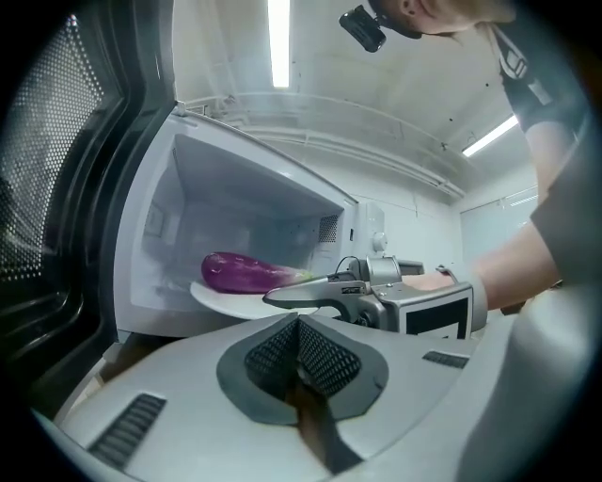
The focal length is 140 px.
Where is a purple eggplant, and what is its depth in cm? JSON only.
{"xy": [227, 271], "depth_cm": 13.8}
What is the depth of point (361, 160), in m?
2.15
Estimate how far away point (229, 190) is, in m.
0.26
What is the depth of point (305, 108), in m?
1.93
